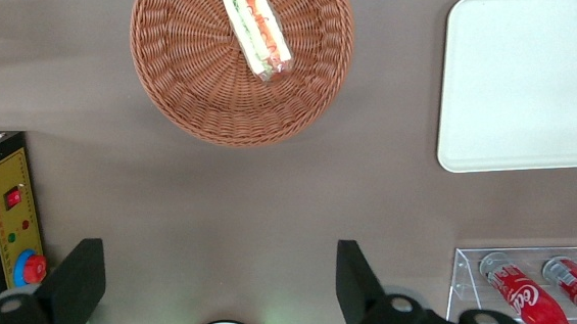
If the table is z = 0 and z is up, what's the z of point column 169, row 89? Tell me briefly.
Point column 169, row 89 is 3.0 centimeters above the table.
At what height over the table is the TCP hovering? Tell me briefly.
The tool tip's height over the table is 43.9 centimeters.
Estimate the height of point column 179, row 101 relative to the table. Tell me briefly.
Point column 179, row 101 is 3.0 centimeters above the table.
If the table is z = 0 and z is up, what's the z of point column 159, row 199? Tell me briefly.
Point column 159, row 199 is 0.0 centimeters above the table.
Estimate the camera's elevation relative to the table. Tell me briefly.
The camera is 58.2 centimeters above the table.
